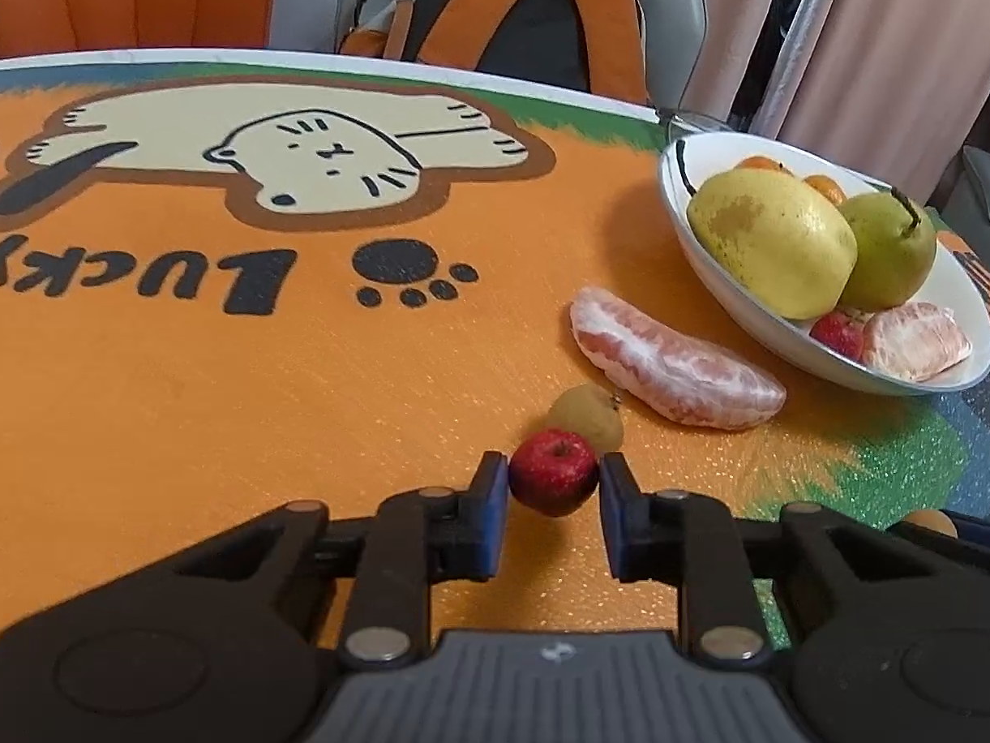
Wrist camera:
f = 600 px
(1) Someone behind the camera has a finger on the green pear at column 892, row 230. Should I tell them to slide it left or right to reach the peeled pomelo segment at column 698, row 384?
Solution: Left
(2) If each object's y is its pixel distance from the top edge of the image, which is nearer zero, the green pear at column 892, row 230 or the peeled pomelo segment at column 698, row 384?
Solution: The green pear
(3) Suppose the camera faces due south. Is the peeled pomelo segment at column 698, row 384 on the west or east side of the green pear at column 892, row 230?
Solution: East
